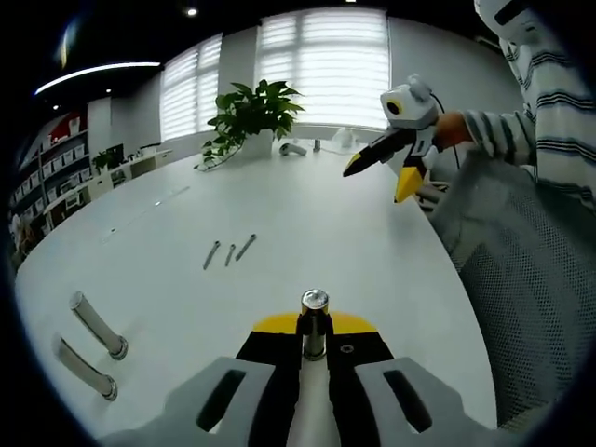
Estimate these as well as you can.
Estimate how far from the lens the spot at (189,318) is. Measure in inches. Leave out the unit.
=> 5.4
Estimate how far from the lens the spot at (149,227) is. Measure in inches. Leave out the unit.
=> 10.6
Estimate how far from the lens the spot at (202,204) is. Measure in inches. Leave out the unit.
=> 14.0
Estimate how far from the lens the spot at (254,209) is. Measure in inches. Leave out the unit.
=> 13.2
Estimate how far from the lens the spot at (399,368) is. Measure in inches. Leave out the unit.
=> 2.1
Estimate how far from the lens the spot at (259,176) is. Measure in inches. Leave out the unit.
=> 21.1
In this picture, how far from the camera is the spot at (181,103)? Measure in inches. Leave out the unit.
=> 95.3
